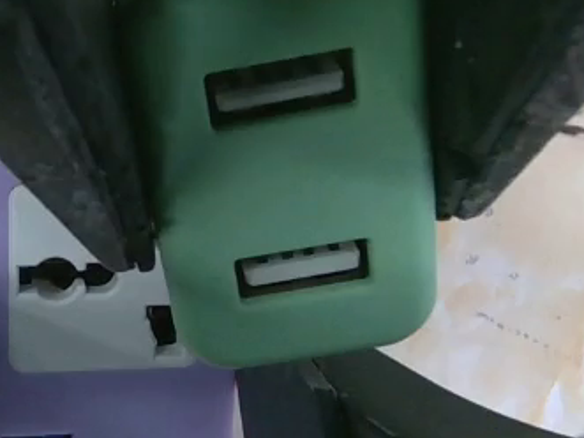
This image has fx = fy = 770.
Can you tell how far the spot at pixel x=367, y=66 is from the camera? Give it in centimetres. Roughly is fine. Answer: 6 centimetres
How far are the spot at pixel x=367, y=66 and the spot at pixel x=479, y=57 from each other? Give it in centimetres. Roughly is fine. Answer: 1 centimetre
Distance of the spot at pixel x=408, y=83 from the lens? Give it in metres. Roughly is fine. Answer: 0.06 metres
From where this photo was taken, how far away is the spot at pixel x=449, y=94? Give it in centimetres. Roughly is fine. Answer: 6 centimetres
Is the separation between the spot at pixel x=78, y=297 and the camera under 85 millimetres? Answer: no
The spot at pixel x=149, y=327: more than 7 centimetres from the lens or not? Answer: yes
